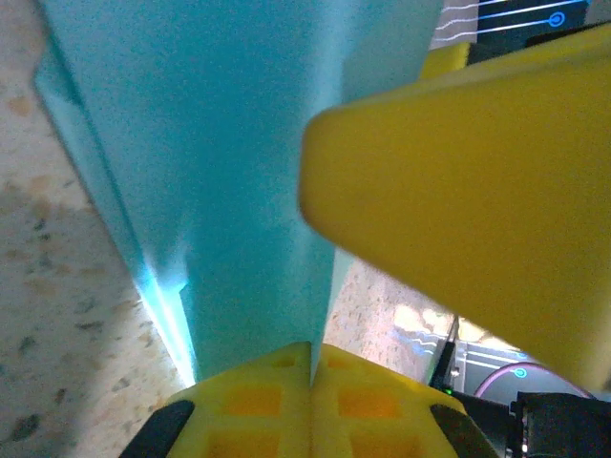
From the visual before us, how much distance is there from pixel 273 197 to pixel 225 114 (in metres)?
0.023

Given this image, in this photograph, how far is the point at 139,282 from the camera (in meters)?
0.068

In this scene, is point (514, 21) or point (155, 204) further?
point (514, 21)

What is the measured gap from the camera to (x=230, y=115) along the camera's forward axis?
3.06 inches

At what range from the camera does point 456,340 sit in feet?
1.605

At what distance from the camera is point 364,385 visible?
2.75 inches

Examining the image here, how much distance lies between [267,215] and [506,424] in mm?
345

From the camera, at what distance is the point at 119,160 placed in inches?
2.44

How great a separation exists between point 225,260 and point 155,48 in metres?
0.044

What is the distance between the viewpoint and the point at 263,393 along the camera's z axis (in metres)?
0.070

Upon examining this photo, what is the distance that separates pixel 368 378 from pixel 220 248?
0.134 feet

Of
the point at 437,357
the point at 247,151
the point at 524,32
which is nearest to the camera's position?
the point at 247,151

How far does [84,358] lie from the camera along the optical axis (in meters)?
0.060

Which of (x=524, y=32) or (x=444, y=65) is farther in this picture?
(x=524, y=32)

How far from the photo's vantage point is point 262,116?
84mm

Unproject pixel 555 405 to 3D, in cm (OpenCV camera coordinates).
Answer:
(20.7, 14.7, 30.5)

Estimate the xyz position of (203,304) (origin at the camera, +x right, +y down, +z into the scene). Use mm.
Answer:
(-22, 17, 81)
